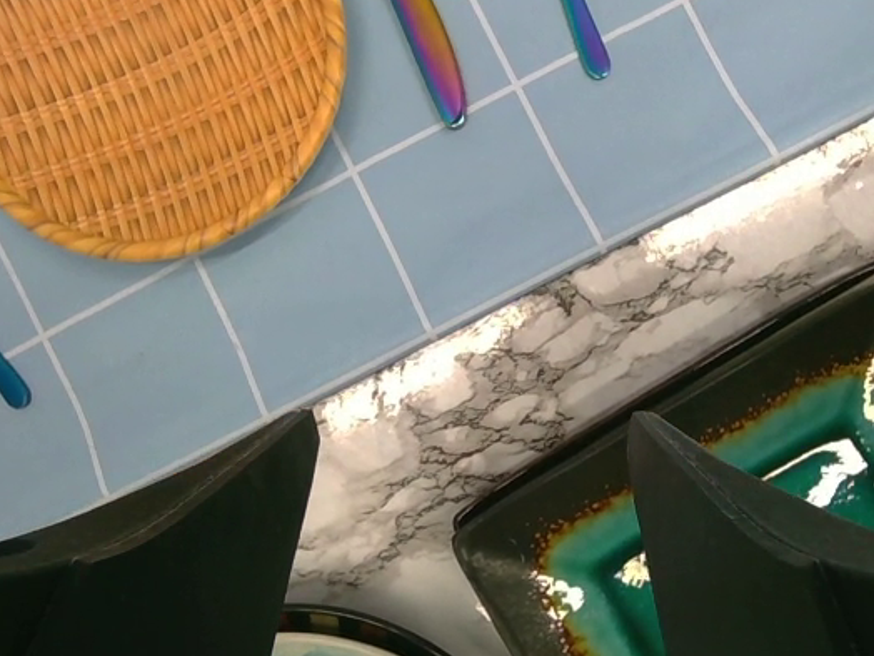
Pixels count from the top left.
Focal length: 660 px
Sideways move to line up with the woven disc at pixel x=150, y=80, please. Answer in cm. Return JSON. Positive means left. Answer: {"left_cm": 14.8}
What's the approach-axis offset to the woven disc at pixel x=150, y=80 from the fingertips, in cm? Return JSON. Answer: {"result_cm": 19.3}
